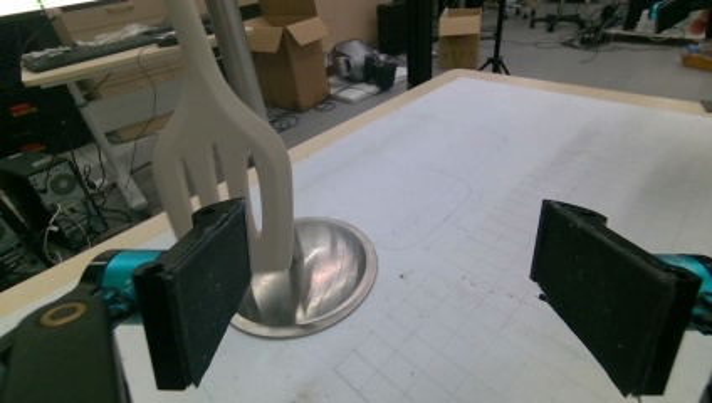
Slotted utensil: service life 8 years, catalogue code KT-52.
Input: delta depth the point at (304, 319) vs the point at (96, 299)?
Output: approx. 225 millimeters
Input: Depth of the fork at (219, 141) from the viewer?
Output: approx. 185 millimeters
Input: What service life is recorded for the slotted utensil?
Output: 8 years
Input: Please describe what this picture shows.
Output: A pale slotted utensil stands by a round metal base on a white-covered table, between two black gripper fingers, with cardboard boxes and equipment in the cluttered room behind.
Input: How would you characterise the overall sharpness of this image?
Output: Somewhat soft and slightly grainy
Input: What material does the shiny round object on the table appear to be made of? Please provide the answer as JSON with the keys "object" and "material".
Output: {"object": "shiny round object", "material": "metal"}
